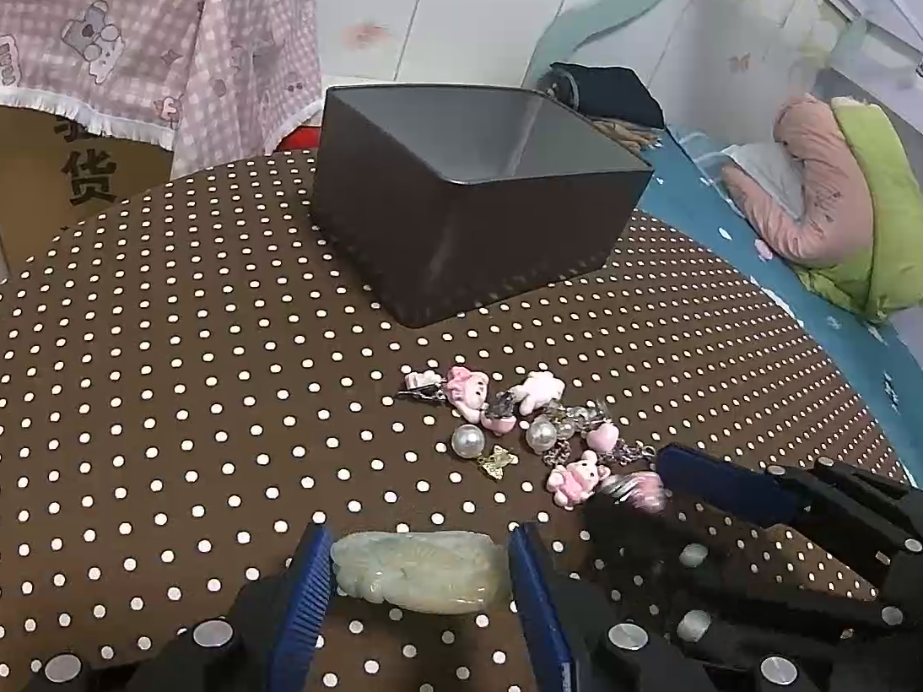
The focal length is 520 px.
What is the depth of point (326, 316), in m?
0.205
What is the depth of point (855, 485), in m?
0.139
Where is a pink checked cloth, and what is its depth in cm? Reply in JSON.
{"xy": [128, 35], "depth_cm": 46.1}
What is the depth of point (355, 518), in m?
0.156
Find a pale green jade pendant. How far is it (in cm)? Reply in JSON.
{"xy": [415, 584], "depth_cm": 11.5}
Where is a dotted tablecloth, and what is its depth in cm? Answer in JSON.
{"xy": [128, 449], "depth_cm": 14.9}
